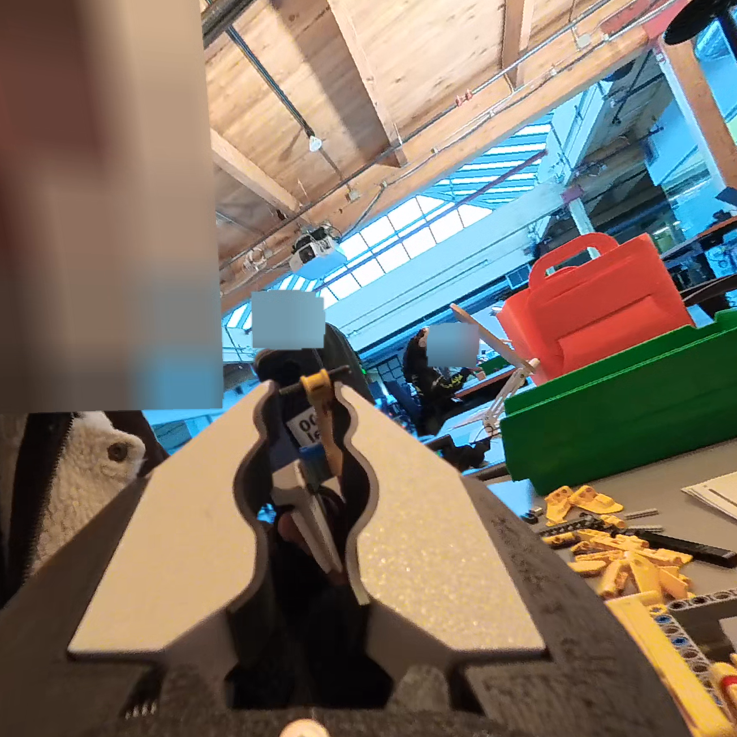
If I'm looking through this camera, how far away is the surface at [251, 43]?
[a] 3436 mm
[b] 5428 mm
[a]
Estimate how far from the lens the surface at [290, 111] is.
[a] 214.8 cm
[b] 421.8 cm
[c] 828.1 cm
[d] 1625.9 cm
[b]
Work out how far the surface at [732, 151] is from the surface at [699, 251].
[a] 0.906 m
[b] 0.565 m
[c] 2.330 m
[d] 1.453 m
[d]
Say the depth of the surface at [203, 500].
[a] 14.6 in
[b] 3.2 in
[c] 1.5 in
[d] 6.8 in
[b]
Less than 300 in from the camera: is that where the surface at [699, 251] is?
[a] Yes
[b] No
[a]
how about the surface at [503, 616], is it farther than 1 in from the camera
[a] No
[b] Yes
[b]
